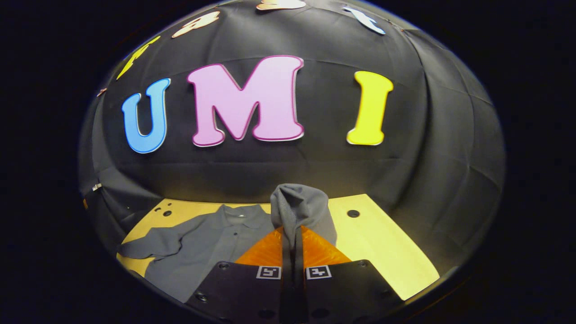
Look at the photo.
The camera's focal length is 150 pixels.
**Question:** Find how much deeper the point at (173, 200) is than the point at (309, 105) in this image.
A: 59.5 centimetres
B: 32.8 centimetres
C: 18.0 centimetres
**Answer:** C

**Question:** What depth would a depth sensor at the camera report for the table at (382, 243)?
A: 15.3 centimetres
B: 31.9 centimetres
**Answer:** B

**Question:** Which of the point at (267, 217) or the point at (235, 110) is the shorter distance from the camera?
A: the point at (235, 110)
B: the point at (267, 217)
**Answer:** A

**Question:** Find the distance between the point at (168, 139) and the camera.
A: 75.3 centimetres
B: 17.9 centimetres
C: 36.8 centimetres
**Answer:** C

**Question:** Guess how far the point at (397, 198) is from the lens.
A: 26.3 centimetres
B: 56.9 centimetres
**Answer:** B

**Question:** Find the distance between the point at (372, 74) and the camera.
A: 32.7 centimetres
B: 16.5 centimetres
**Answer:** A

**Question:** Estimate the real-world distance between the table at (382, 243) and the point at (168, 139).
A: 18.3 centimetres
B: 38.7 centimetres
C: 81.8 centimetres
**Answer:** C

